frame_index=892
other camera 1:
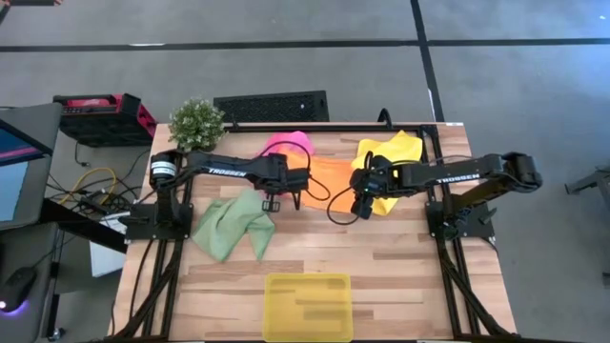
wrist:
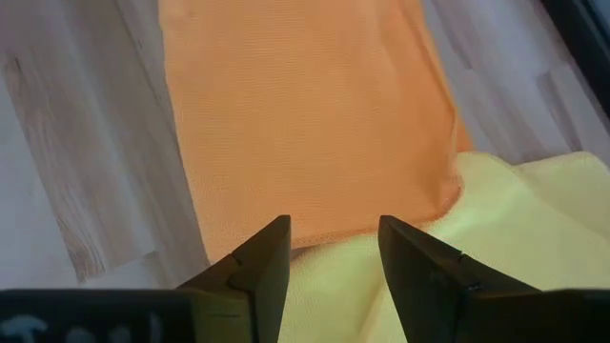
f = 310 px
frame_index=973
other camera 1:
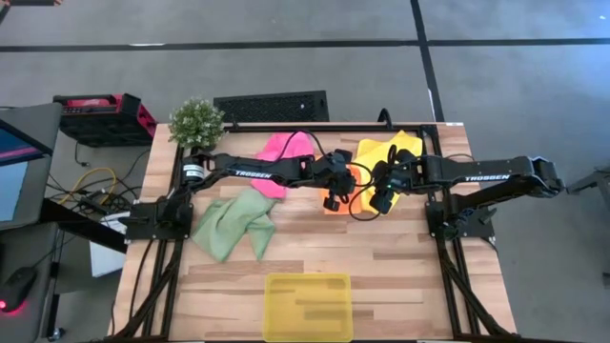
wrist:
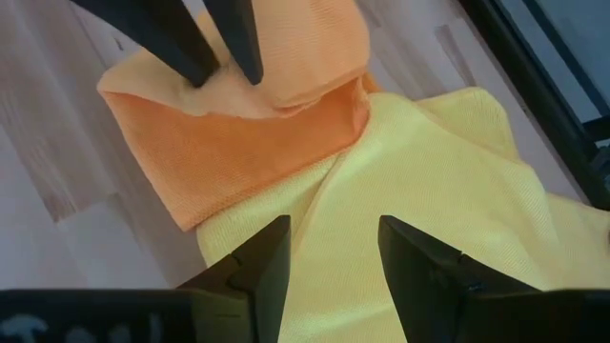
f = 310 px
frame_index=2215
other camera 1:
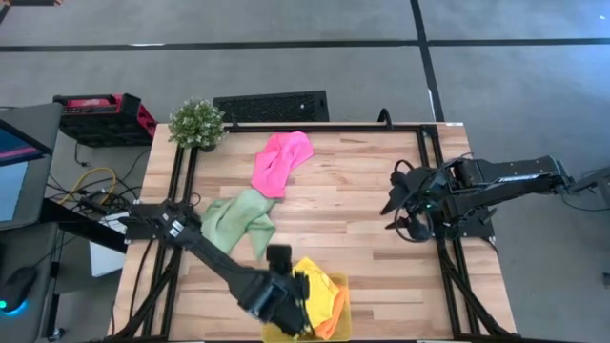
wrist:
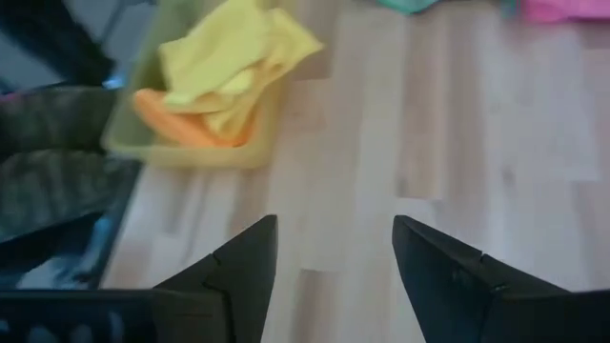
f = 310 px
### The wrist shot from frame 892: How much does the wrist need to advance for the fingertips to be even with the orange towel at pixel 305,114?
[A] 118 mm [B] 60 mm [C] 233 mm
A

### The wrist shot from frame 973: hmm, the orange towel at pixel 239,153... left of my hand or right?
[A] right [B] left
B

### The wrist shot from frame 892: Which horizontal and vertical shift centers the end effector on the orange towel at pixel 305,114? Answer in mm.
left: 12 mm, up: 19 mm

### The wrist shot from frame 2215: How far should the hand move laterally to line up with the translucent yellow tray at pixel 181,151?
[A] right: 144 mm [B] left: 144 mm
B

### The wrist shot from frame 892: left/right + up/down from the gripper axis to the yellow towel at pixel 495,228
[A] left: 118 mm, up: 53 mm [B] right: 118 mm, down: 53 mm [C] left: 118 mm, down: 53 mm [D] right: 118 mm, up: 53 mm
B

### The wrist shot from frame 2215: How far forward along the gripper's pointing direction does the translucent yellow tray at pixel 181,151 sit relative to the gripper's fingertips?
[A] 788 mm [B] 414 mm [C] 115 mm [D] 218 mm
D

